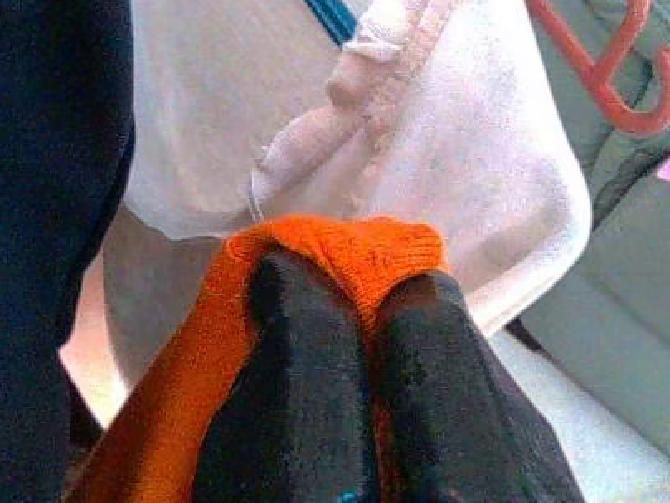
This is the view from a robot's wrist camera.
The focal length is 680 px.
Prompt: Would you say the point at column 577, row 341 or the point at column 420, row 306 is farther from the camera? Reply in plain English.
Response: It's the point at column 577, row 341.

Prompt: Would you say the point at column 337, row 10 or the point at column 582, row 337 is farther from the camera? Reply in plain English.
Response: It's the point at column 582, row 337.

Prompt: Would you say the point at column 277, row 372 or the point at column 234, row 268 is farther from the camera? Reply in plain English.
Response: It's the point at column 234, row 268.

Prompt: I'd like the distance from the camera to the point at column 267, row 248. Reply in plain English.
Response: I'd say 0.085 meters.

